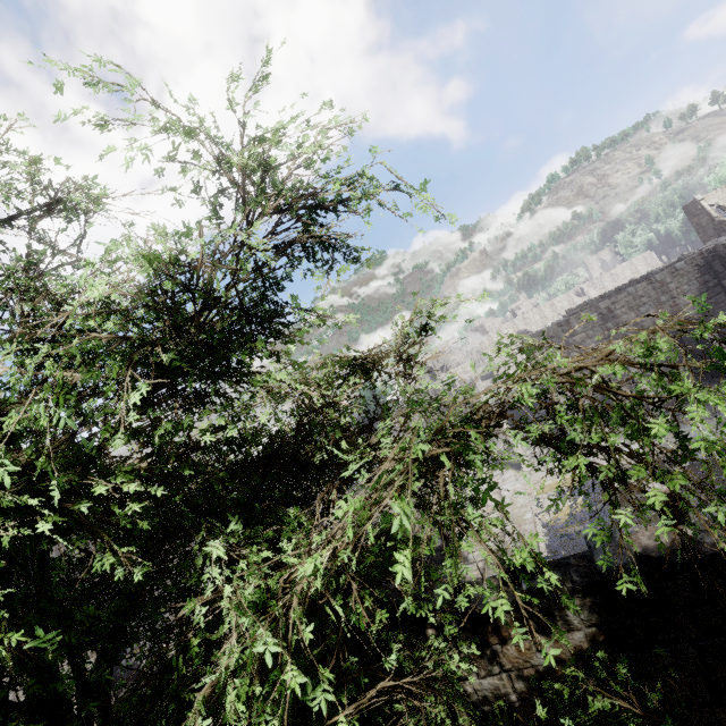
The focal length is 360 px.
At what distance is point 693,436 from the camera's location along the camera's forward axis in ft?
50.5

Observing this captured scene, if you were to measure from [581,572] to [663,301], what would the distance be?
21.4m

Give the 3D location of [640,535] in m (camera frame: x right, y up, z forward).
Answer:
(3.70, -2.31, 4.84)

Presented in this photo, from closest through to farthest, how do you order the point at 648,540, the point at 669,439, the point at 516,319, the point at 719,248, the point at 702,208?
the point at 648,540, the point at 669,439, the point at 719,248, the point at 702,208, the point at 516,319

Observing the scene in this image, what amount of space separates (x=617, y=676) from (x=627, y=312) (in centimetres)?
2171

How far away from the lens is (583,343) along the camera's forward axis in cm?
2169

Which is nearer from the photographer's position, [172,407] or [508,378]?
[508,378]

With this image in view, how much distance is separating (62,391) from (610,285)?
74.5m

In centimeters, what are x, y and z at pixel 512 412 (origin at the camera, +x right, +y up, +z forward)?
(1336, -442, 3250)

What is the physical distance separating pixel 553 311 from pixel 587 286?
12.2 metres

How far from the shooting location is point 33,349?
3.52 metres

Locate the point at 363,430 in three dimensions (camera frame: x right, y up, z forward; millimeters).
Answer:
(9, -1043, 5609)

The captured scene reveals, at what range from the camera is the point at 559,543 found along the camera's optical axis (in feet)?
45.6

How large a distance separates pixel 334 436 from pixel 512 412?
32076 mm

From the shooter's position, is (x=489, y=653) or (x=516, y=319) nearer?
(x=489, y=653)

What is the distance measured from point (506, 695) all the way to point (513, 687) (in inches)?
6.7

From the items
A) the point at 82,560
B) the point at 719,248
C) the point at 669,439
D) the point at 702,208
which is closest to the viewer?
the point at 82,560

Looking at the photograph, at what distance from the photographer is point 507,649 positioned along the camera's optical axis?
17.0 ft

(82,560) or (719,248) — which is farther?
(719,248)

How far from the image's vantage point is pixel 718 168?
6184 cm

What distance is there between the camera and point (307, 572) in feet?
6.43

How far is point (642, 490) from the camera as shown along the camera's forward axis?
2.94 m

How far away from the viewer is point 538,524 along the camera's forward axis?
15.6 meters
